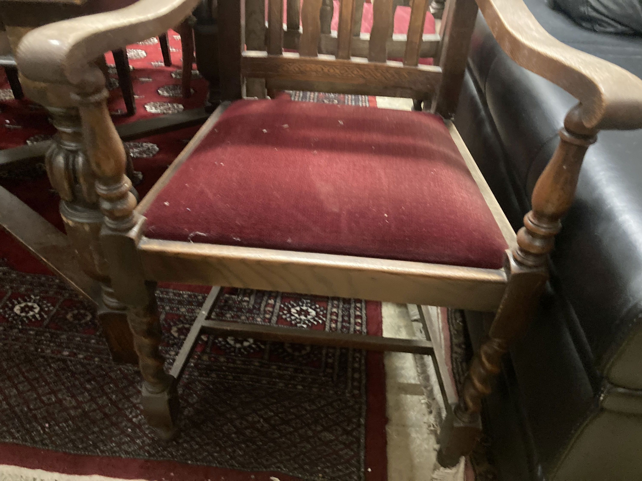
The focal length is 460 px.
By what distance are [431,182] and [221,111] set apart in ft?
1.52

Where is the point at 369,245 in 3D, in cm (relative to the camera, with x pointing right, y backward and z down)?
(7, -62, 1)

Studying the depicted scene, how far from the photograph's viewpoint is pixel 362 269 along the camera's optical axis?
0.62 metres

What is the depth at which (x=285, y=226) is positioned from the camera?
628 mm

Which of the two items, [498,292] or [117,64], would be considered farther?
[117,64]

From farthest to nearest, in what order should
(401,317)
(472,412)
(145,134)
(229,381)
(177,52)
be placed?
(177,52) > (145,134) > (401,317) > (229,381) > (472,412)

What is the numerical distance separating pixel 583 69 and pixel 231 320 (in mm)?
930

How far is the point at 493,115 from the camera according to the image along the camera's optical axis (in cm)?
108

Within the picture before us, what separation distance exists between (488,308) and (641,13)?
3.90 feet

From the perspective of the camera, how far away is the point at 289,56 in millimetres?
939

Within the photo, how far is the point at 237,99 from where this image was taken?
97 cm

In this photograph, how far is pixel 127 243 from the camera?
630mm

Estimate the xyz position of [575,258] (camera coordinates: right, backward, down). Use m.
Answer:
(0.36, -0.64, 0.03)

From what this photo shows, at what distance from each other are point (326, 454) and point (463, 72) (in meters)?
0.81

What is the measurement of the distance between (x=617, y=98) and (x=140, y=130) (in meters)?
1.64

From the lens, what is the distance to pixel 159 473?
0.84 m

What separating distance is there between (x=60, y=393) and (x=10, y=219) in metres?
0.44

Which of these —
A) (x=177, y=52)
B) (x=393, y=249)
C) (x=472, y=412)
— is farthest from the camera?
(x=177, y=52)

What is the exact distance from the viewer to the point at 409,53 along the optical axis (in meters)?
0.94

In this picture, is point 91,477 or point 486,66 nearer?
point 91,477

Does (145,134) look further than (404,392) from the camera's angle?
Yes

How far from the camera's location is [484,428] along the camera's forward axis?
3.16 ft

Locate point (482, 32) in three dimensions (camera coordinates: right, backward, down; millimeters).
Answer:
(452, -1278, -581)
